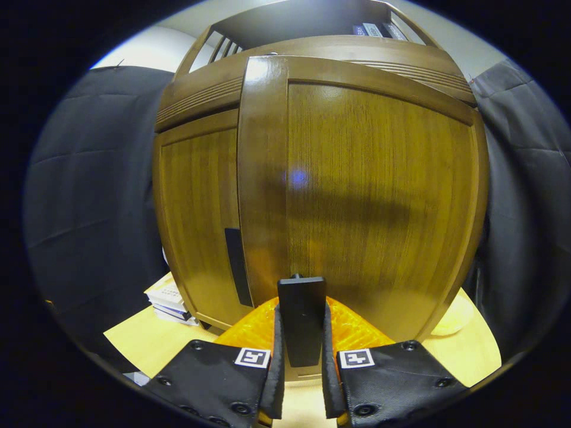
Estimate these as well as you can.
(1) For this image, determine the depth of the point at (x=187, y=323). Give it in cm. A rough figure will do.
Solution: About 45 cm.
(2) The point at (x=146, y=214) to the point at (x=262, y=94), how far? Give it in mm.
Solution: About 971 mm.
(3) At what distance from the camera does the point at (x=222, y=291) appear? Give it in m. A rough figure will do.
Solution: About 0.33 m.
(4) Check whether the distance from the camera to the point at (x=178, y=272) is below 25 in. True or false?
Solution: True.
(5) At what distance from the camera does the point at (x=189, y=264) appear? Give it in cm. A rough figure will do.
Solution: About 34 cm.
